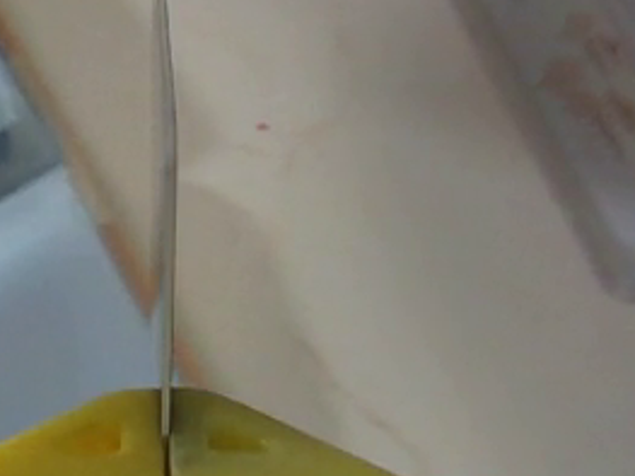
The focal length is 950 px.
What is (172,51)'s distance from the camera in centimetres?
19.8

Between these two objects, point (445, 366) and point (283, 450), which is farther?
point (445, 366)

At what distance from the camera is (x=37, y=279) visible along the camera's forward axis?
19.7cm

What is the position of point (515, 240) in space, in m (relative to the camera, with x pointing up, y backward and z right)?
(0.000, -0.201, 0.039)

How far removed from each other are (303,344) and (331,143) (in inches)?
1.67

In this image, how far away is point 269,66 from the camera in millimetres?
198

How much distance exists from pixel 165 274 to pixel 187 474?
130 mm

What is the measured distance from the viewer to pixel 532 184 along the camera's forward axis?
0.653ft

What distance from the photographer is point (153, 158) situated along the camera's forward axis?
0.202 metres

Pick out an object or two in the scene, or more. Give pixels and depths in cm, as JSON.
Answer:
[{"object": "credit card", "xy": [160, 177], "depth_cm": 20.2}]

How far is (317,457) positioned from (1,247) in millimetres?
135

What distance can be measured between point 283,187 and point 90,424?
122 mm

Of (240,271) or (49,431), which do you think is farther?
(240,271)

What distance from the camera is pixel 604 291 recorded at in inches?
7.94

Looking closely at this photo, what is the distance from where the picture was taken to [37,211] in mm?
195

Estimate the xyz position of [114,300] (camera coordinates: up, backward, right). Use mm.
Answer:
(-13, -198, -42)

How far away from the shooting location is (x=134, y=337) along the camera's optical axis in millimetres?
199
